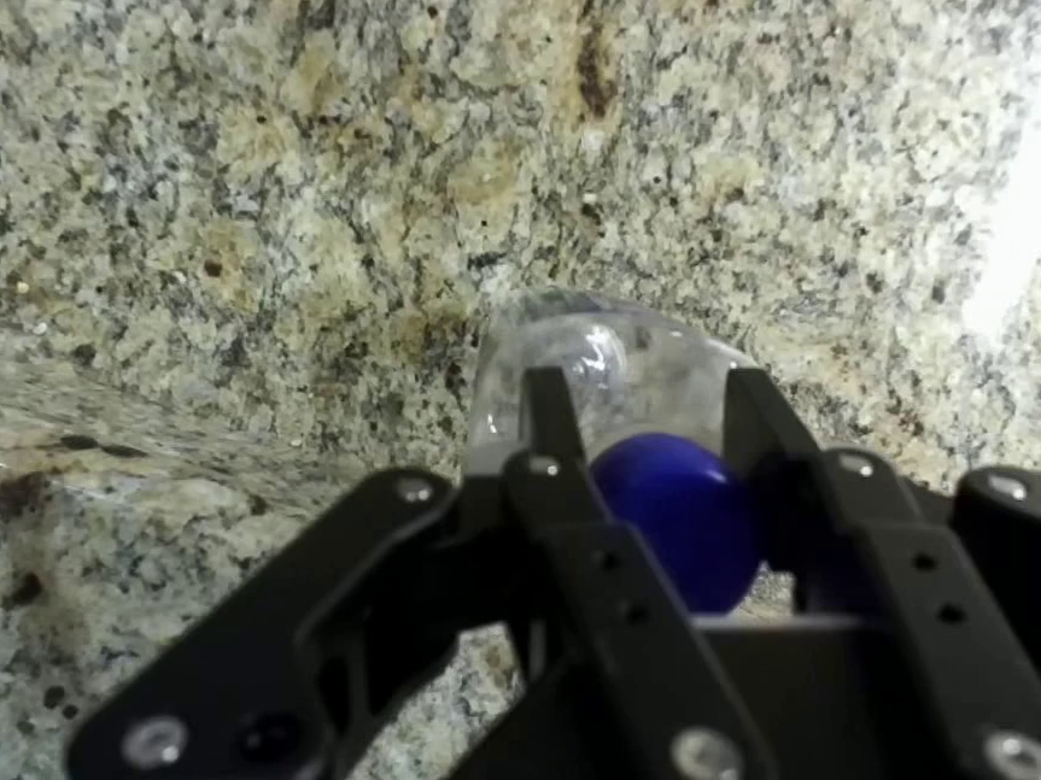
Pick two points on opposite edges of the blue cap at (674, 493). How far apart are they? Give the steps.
Real size ≈ 3.0 cm
Edge pixels: (631, 439), (749, 587)
Apparent size = sqrt((749 - 631)^2 + (587 - 439)^2) = 189 px
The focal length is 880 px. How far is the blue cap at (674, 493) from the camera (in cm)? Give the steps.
Depth = focal length * real size / apparent size = 880 * 3.0 / 189 = 14.0 cm
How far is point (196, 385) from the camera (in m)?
0.332
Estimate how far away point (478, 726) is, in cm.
23.1
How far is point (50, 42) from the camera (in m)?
0.317
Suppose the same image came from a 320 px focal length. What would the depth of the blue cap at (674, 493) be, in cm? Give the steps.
Depth = focal length * real size / apparent size = 320 * 3.0 / 189 = 5.1 cm
